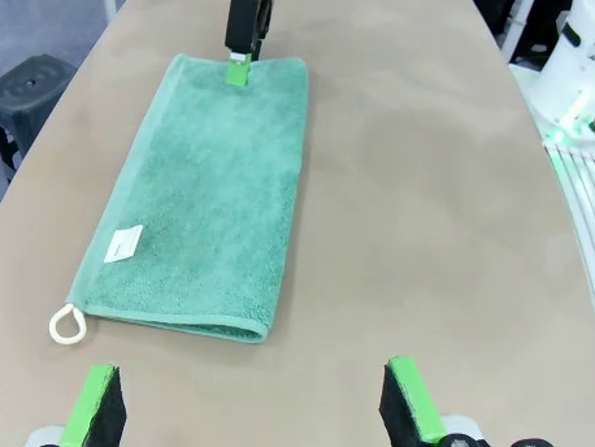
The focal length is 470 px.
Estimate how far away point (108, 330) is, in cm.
35.0
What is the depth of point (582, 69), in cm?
63.3
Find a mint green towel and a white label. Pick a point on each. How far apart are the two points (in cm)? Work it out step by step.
Mint green towel: pixel (208, 177), depth: about 43.5 cm
White label: pixel (125, 241), depth: about 39.5 cm
Gap in the image plane: about 9.0 cm
Depth gap = 43.5 - 39.5 = 4.0 cm
Total distance = sqrt(gap in the image plane^2 + depth gap^2) = sqrt(9.0^2 + 4.0^2) = 9.8 cm
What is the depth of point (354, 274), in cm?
38.8
